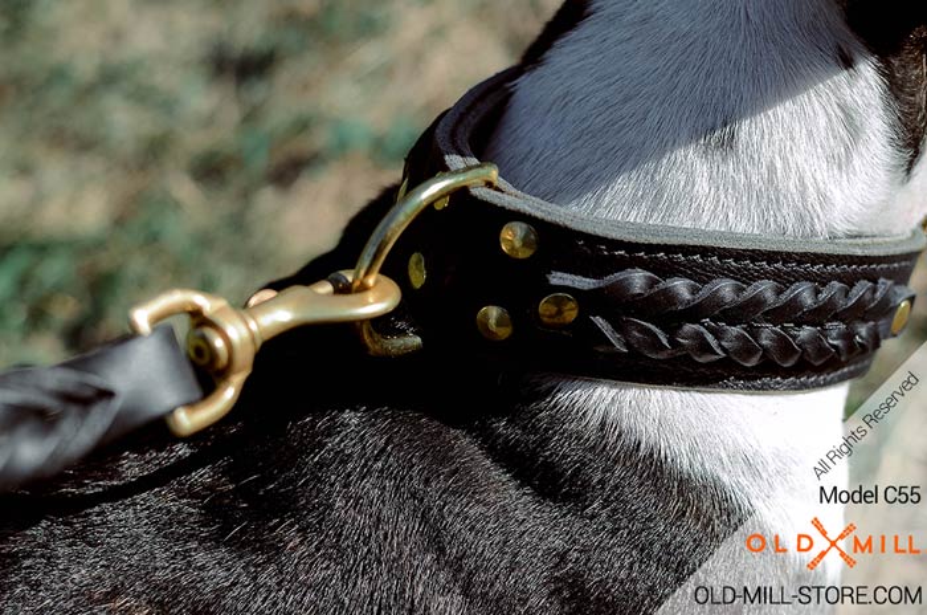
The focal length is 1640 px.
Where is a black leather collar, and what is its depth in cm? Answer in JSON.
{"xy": [636, 286], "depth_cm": 43.4}
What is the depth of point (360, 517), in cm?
45.0
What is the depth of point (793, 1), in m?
0.457
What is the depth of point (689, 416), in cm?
46.1
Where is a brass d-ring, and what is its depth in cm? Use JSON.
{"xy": [396, 231], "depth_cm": 43.2}
